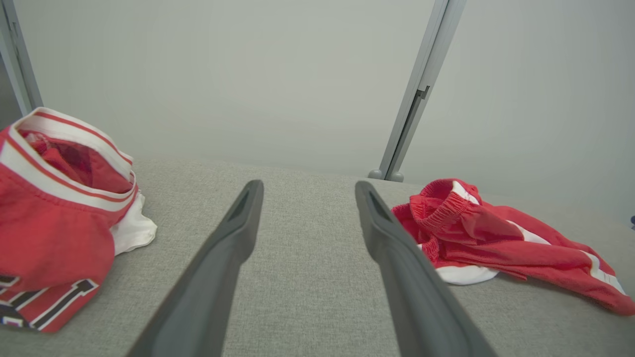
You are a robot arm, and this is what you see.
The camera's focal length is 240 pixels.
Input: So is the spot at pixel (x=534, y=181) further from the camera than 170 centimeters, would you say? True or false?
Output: false
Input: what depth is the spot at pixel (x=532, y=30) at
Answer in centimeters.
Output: In this image, the depth of the spot at pixel (x=532, y=30) is roughly 55.4 centimeters.
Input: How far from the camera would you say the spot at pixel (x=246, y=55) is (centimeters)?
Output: From the lens, the spot at pixel (x=246, y=55) is about 58.1 centimeters away.
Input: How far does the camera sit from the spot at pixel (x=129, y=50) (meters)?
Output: The distance from the camera to the spot at pixel (x=129, y=50) is 0.568 meters.
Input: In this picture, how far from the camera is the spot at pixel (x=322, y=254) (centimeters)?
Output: Measured from the camera, the spot at pixel (x=322, y=254) is 25.8 centimeters away.
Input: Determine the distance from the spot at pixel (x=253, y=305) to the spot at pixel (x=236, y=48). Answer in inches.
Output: The spot at pixel (x=253, y=305) and the spot at pixel (x=236, y=48) sit about 22.3 inches from each other.
